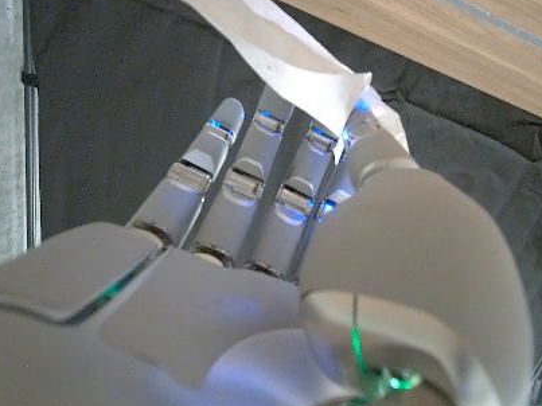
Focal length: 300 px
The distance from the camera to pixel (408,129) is 66.9 cm.
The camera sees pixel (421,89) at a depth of 63.4 cm.
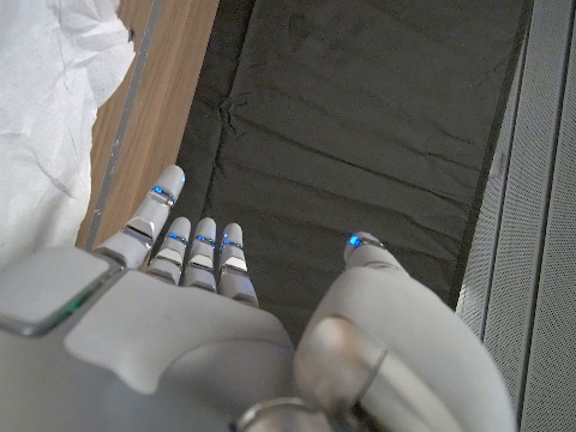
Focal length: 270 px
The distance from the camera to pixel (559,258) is 126.9 cm.
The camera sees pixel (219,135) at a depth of 61.1 cm.
